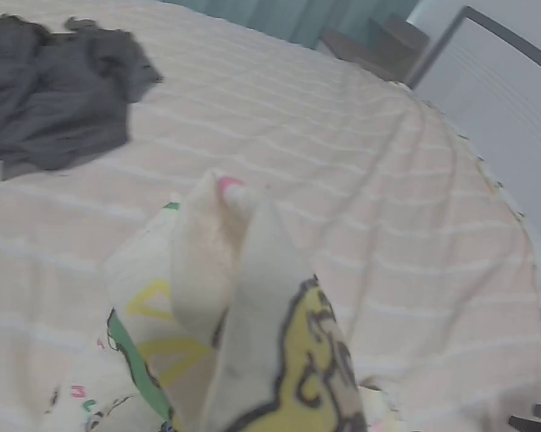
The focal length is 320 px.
How far away from the viewer does point (499, 398) sit? Measure in centimeters. Number only. 39.5
How far away from the viewer does point (397, 328) sit? Measure in centimeters. Number only. 40.3
How far away from the viewer does point (485, 168) sit? Measure in centimeters. Number only. 79.4
